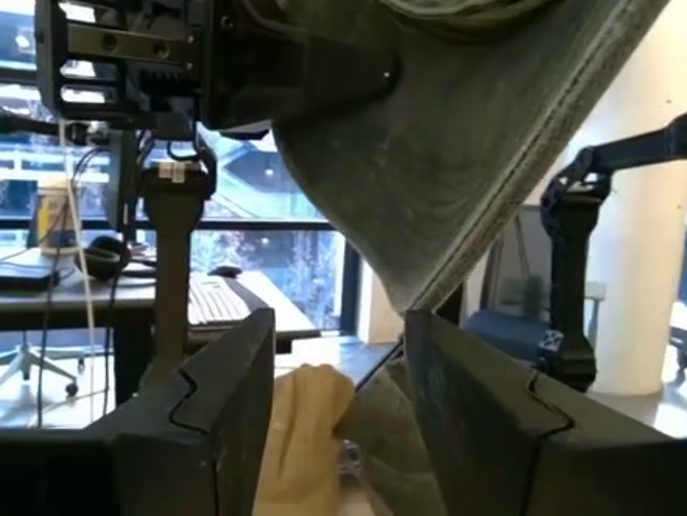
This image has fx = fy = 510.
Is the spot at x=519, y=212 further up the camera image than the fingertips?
Yes.
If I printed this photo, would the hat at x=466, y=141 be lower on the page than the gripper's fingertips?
No.
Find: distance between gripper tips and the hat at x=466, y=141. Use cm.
7.5 cm.
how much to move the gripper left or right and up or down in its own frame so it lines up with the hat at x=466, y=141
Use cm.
4.0 cm to the right, 3.2 cm up.
